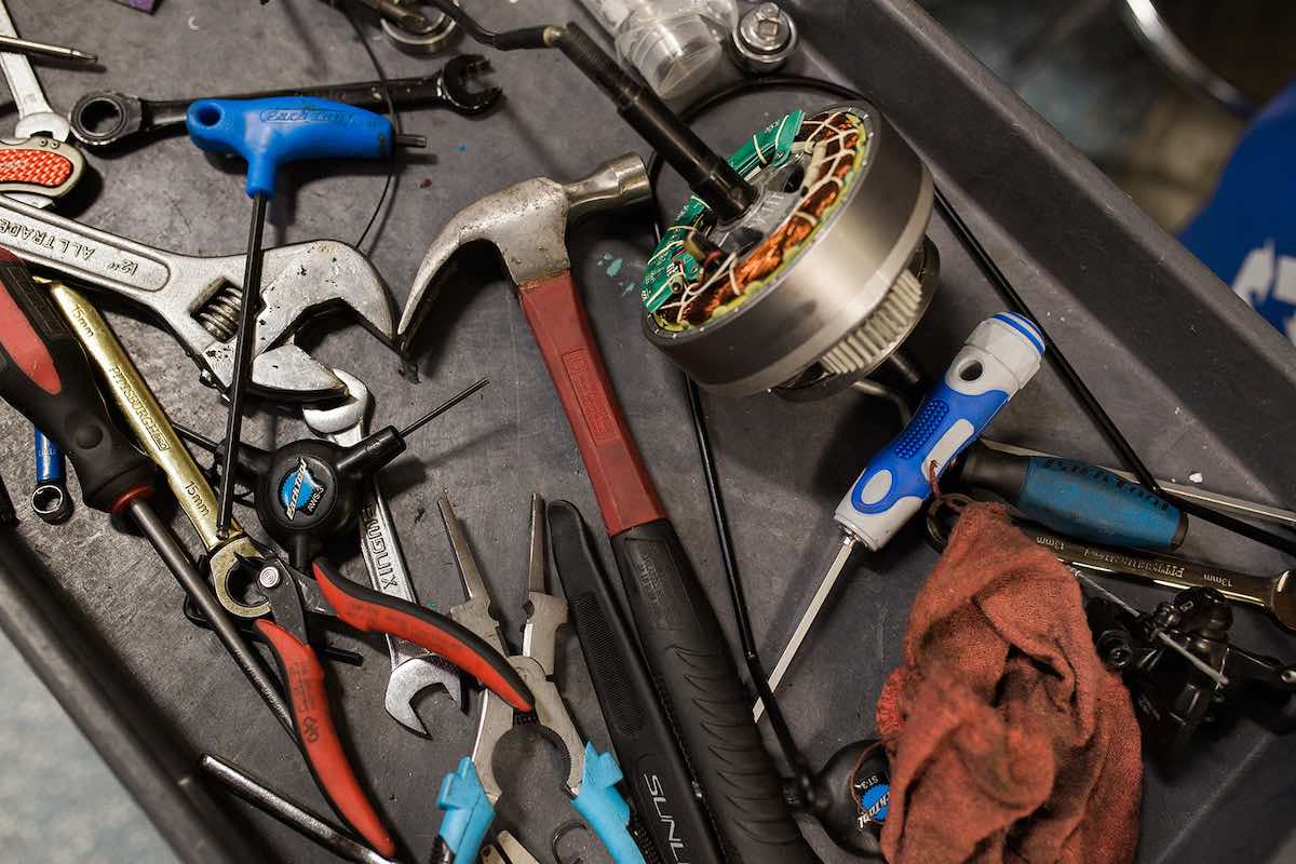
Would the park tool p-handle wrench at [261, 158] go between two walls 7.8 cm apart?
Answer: No.
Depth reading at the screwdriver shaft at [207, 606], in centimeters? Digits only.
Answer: 51.3
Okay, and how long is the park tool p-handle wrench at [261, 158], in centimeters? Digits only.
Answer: 20.0
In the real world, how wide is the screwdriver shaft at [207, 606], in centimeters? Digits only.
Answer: 0.7
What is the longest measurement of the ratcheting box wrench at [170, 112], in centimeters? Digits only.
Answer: 20.4
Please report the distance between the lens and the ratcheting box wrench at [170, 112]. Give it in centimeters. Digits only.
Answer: 56.3
